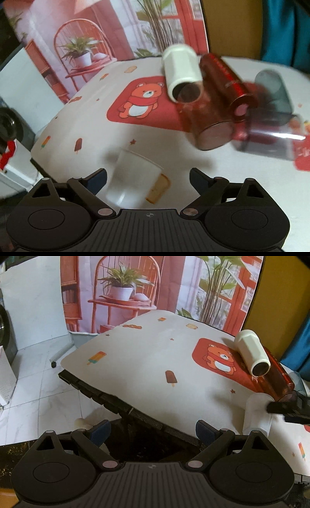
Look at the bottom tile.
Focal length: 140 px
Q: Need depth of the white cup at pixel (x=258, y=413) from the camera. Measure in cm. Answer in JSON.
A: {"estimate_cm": 18.3}
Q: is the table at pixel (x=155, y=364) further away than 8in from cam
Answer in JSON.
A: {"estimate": true}
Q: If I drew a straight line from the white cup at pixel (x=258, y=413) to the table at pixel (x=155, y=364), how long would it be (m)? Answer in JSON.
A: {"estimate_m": 0.215}
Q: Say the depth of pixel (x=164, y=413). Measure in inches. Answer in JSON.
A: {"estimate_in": 8.6}
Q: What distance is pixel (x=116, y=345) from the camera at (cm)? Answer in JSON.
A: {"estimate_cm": 32.8}
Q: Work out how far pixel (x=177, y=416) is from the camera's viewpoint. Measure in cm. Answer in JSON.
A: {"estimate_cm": 21.7}
